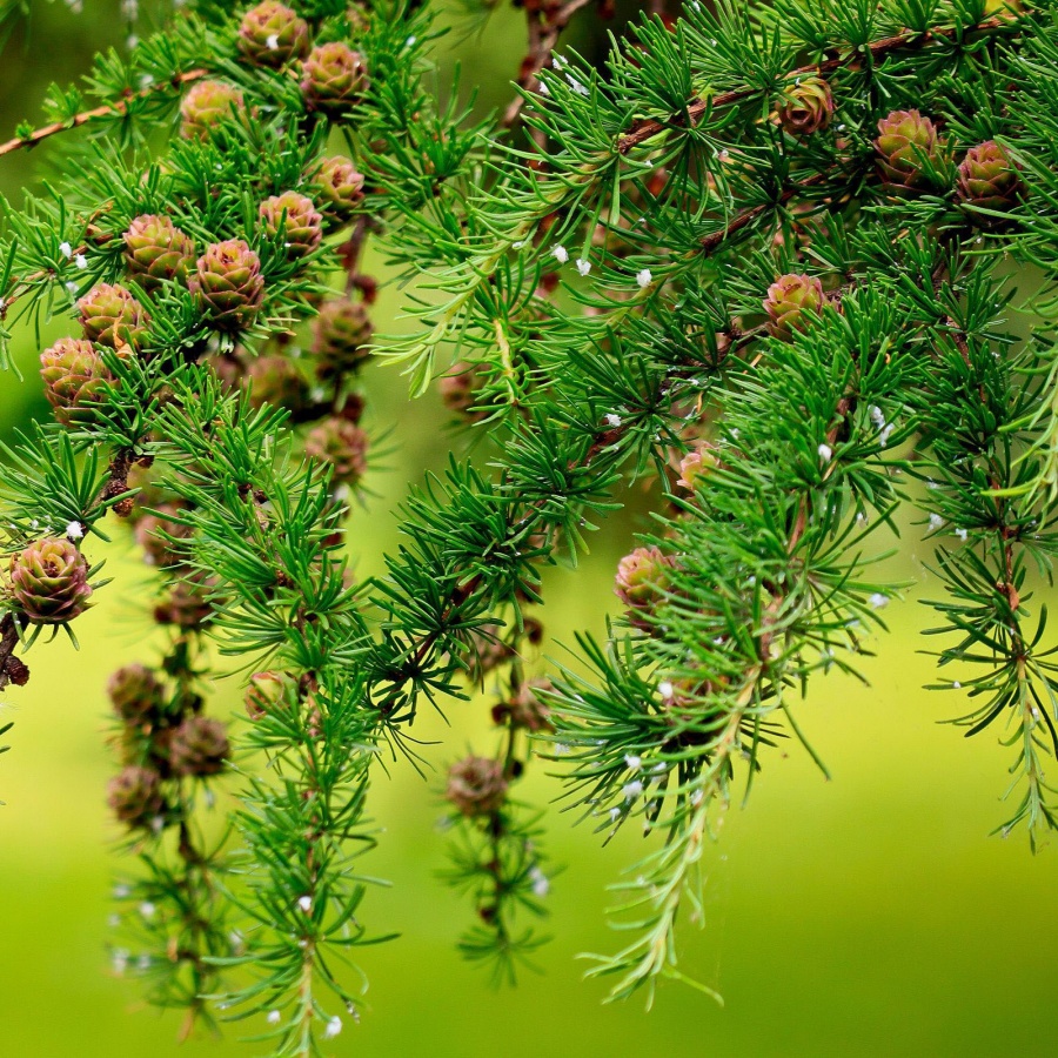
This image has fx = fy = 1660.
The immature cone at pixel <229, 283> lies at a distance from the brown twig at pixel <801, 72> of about 16.3cm.
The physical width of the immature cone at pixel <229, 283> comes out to 2.0cm.
